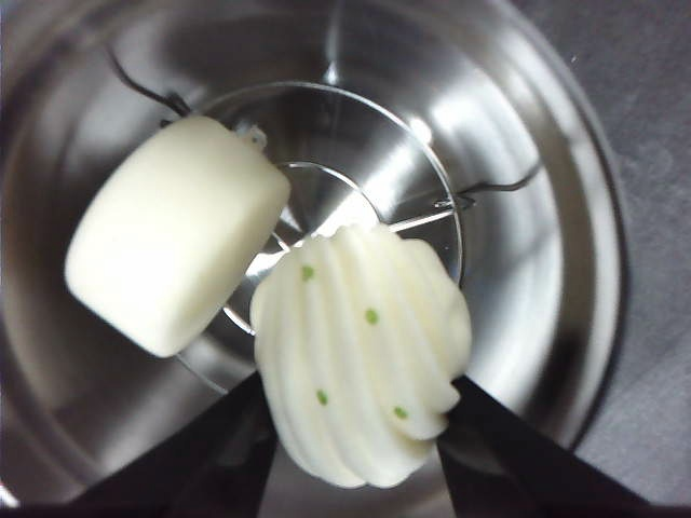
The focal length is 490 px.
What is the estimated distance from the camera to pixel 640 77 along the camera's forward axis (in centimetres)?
22.5

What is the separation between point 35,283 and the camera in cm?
16.3

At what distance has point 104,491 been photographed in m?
0.070

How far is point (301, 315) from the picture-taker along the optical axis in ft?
0.301

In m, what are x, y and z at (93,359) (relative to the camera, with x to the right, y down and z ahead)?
(-0.096, 0.038, 0.180)

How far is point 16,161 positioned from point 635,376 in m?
0.287

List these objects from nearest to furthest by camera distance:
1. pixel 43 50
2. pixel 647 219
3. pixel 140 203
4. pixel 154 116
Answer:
pixel 140 203 → pixel 43 50 → pixel 154 116 → pixel 647 219

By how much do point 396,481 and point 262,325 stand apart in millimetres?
38

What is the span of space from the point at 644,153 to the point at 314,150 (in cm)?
15.5

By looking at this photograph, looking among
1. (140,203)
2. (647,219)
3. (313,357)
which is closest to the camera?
(313,357)

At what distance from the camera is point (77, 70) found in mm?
155

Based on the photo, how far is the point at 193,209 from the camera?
0.373 feet

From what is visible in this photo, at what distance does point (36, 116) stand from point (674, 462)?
0.334 meters

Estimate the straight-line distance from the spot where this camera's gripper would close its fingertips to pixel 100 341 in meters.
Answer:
0.113

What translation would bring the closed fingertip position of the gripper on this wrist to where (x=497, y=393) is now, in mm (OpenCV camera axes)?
(69, 37, 114)

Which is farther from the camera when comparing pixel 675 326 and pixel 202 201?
pixel 675 326

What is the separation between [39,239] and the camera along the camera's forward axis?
163 mm

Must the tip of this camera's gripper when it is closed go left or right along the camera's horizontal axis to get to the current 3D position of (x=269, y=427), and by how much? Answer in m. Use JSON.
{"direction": "left", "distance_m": 0.019}

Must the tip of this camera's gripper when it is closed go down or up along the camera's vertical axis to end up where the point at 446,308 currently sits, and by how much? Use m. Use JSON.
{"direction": "up", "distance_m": 0.020}

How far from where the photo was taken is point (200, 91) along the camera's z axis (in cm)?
18.2

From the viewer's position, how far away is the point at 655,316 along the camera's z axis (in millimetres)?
247

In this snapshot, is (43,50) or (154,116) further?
(154,116)

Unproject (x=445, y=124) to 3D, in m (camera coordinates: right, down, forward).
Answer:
(0.039, -0.057, 0.208)

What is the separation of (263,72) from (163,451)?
0.153m

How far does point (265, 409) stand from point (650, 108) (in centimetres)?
22.4

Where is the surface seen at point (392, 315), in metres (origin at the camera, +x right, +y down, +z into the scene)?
(0.007, 0.010, 0.087)
